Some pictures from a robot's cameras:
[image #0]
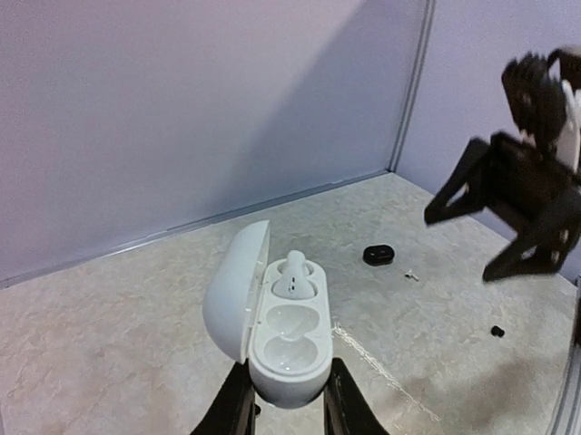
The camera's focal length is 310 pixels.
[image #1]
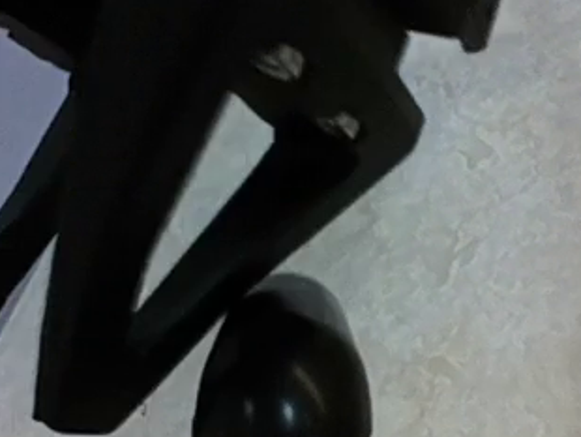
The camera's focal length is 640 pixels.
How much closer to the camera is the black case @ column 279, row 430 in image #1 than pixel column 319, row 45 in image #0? 20.8 in
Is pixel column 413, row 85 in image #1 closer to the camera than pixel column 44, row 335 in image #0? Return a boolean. False
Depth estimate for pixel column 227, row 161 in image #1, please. 27.4 in
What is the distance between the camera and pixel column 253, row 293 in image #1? 4.2 in
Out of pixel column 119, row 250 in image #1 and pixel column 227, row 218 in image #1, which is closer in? Pixel column 119, row 250 in image #1
